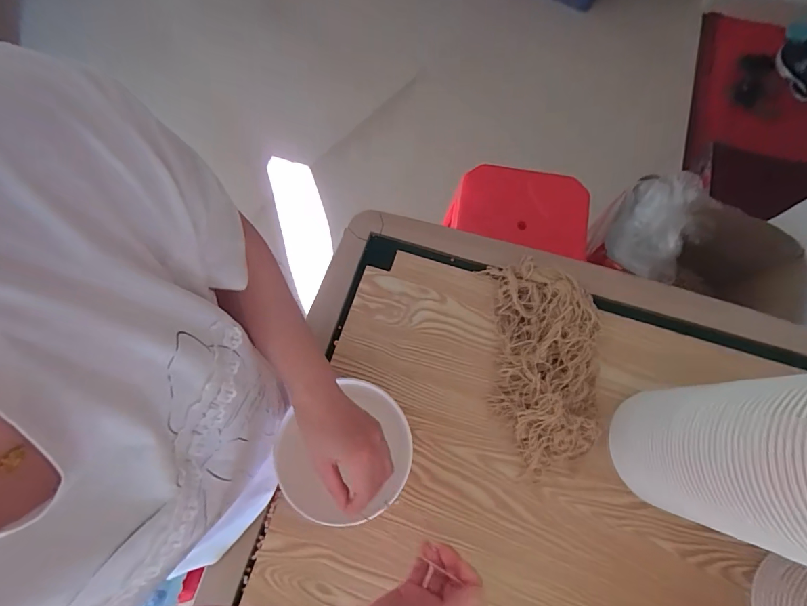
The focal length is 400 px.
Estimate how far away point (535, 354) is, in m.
0.563
